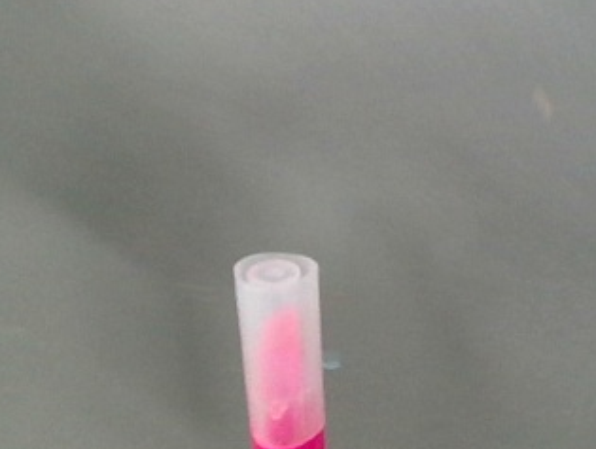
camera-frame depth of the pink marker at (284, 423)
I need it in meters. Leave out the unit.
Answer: 0.14
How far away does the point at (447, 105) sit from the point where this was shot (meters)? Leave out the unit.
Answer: 0.20
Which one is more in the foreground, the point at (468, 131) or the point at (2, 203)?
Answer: point at (468, 131)
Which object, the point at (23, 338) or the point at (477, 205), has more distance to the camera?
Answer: point at (23, 338)
